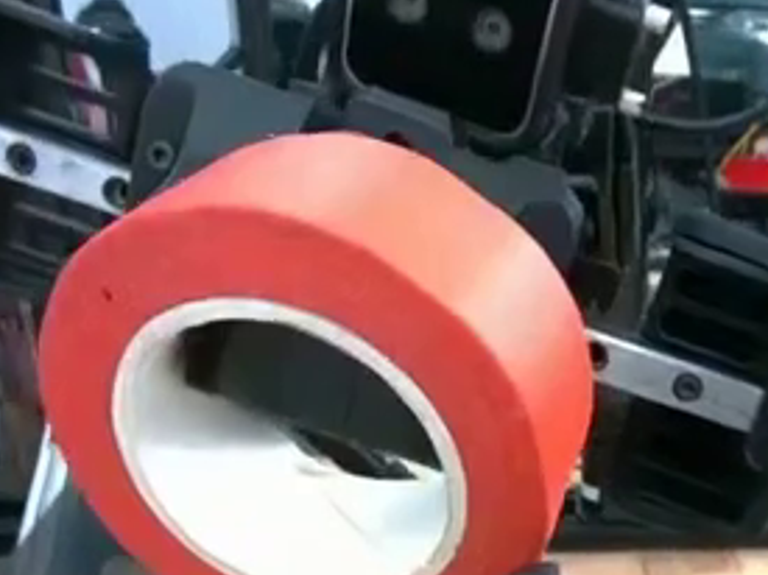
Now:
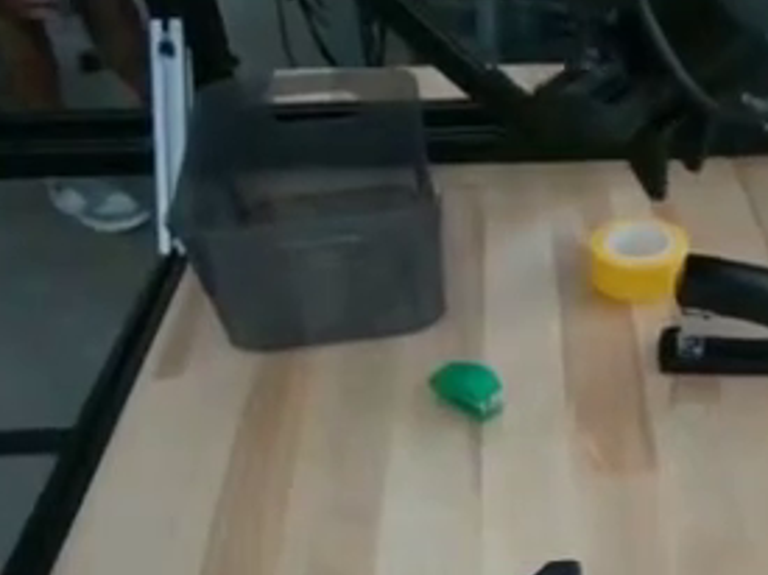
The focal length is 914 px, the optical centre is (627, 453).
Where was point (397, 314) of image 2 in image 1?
out of view
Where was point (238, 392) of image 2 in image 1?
out of view
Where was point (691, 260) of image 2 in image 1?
out of view
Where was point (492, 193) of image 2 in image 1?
out of view
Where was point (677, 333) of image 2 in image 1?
out of view
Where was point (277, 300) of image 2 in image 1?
out of view
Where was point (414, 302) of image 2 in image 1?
out of view
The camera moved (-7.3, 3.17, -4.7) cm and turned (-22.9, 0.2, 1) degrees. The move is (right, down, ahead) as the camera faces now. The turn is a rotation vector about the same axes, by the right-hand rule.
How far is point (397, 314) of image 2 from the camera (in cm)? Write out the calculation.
In image 1: out of view, so can't triangulate
Depth by eye ≈ 51.2 cm
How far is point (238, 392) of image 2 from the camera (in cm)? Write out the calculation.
In image 1: out of view, so can't triangulate
Depth by eye ≈ 48.5 cm
